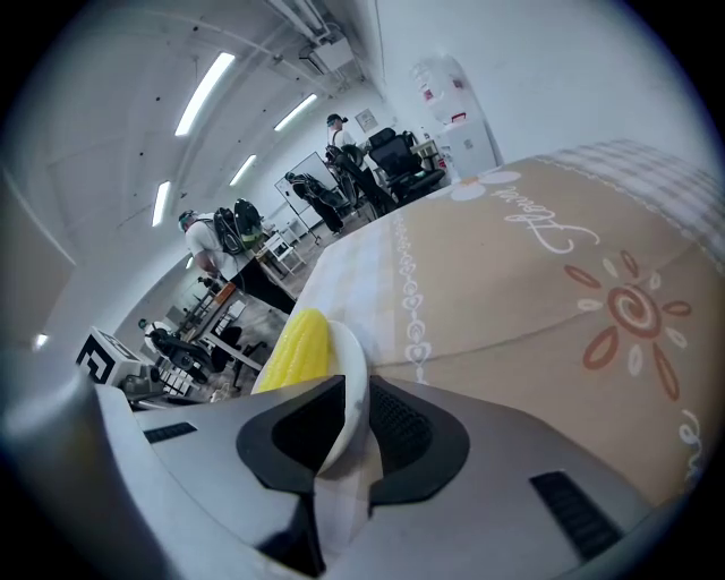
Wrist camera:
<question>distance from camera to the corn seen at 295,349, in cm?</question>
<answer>12 cm</answer>
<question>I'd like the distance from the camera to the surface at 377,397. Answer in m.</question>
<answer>0.09 m</answer>
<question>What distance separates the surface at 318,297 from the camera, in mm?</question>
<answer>247 mm</answer>
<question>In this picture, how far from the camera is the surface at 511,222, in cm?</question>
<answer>13 cm</answer>
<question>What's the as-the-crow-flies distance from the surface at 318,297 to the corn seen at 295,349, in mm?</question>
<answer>129 mm</answer>
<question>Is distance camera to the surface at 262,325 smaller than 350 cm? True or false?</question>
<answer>True</answer>
